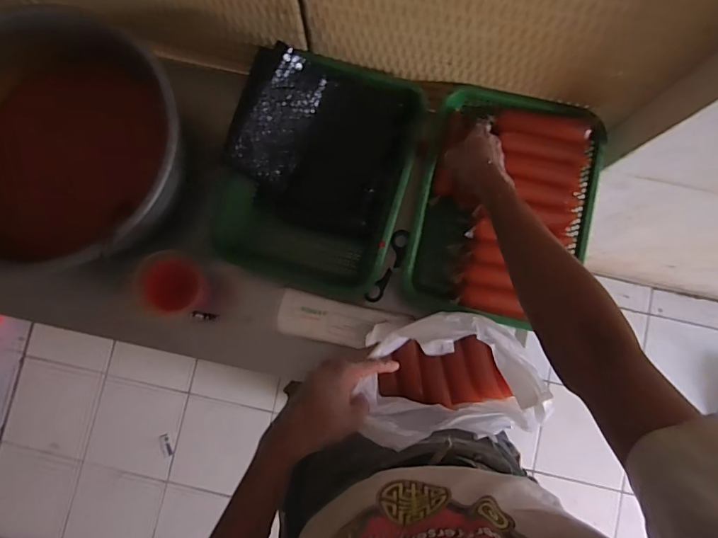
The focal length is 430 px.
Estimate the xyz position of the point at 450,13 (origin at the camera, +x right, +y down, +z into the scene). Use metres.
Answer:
(0.114, -0.318, 0.539)

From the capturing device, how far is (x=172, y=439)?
147.3 centimetres

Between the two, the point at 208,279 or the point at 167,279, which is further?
the point at 208,279

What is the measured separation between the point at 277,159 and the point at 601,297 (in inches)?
18.39

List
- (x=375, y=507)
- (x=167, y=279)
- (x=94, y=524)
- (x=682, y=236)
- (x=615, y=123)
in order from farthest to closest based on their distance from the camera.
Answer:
(x=94, y=524) > (x=682, y=236) > (x=615, y=123) > (x=167, y=279) > (x=375, y=507)

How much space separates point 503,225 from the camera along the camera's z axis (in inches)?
20.05

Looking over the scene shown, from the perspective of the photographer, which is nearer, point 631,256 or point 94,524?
point 631,256

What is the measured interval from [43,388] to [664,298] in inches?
85.64

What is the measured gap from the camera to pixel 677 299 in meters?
1.489

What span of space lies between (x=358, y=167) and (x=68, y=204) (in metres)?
0.457

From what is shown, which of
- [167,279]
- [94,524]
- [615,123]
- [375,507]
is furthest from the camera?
[94,524]

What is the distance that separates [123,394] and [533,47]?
5.167 ft

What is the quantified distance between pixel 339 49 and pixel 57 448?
1.559 metres

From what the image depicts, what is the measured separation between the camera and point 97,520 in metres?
1.439

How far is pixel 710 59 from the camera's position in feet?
1.694

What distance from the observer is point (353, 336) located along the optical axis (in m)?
0.697

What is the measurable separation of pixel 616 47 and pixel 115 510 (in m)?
1.807

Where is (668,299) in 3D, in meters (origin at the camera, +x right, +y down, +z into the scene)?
(1.068, 0.106, 1.495)

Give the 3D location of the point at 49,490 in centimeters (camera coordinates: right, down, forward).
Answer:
(-103.1, 74.1, 144.3)

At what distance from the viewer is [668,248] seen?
1210 millimetres

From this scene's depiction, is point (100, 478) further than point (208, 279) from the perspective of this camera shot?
Yes

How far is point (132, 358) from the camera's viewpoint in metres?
1.508

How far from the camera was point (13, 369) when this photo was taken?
4.951ft
